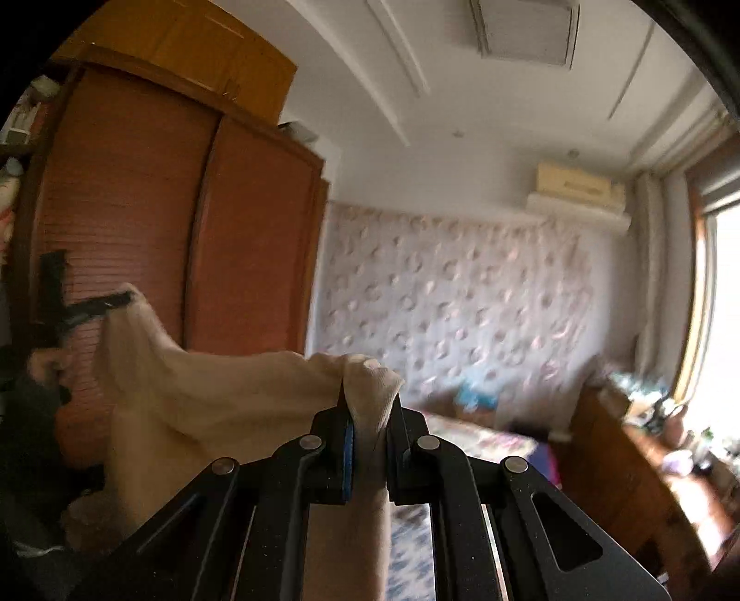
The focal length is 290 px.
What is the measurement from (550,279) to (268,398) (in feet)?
7.575

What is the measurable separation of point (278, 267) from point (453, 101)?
1.539 metres

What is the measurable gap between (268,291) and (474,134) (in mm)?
1798

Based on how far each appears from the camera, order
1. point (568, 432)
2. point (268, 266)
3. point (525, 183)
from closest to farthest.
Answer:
point (268, 266) → point (568, 432) → point (525, 183)

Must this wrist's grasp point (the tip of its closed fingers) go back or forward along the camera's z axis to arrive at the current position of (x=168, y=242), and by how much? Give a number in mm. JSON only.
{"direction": "forward", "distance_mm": 752}

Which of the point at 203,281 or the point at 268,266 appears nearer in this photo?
the point at 203,281

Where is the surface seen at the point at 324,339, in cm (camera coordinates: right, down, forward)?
(-40.0, 21.3, 259.9)

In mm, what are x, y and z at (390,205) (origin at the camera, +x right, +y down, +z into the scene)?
(191, -940, 2331)

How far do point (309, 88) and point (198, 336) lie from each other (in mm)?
1715

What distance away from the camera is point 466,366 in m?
2.174

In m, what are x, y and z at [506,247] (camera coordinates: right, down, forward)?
(1.074, -0.531, 2.011)

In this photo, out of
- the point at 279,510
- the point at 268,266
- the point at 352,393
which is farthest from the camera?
the point at 268,266

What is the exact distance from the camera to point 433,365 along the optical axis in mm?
2270

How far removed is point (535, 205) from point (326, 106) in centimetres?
171.9

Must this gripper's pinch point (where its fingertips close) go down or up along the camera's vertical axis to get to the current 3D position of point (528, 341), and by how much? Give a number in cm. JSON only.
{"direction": "down", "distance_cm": 16.2}

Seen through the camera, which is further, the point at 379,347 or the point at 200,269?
the point at 379,347

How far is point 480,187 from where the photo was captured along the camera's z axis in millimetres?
2058

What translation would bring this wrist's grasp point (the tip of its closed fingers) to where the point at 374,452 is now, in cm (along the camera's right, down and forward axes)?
(0.1, 1.0, -4.0)

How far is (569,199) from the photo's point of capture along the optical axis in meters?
1.720

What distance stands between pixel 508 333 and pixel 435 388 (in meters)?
0.736

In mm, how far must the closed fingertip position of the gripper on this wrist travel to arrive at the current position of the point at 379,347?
2305

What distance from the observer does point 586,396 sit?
160.1 cm

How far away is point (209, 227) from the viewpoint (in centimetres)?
102.9

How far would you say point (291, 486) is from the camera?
0.207 ft

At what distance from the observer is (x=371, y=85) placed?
1.408m

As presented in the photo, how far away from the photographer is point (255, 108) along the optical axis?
1158mm

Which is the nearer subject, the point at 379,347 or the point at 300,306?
the point at 300,306
